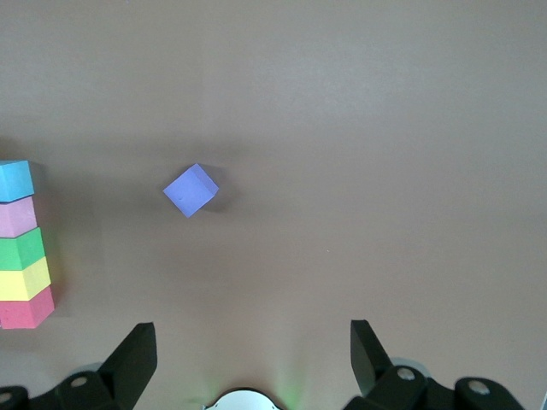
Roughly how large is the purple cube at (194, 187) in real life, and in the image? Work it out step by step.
True size: about 7.4 cm
Edges: (175, 204), (208, 176)
Size in pixels = sqrt((208 - 175)^2 + (204 - 176)^2) = 43 px
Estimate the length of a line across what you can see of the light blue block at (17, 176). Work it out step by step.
True size: about 6.5 cm
Edges: (17, 161), (17, 199)
Size in pixels = 199 - 161 = 38 px
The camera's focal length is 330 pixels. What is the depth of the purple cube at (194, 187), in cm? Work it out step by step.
Depth = focal length * true size / size in pixels = 330 * 7.4 / 43 = 56.8 cm
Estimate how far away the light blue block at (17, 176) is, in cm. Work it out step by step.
Depth = focal length * true size / size in pixels = 330 * 6.5 / 38 = 56.4 cm
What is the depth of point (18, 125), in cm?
56.1
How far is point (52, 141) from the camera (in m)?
0.569
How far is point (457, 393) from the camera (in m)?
0.098
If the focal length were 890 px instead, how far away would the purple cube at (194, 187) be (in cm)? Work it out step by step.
Depth = focal length * true size / size in pixels = 890 * 7.4 / 43 = 153.2 cm
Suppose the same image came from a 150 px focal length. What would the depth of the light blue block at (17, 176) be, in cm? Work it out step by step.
Depth = focal length * true size / size in pixels = 150 * 6.5 / 38 = 25.7 cm
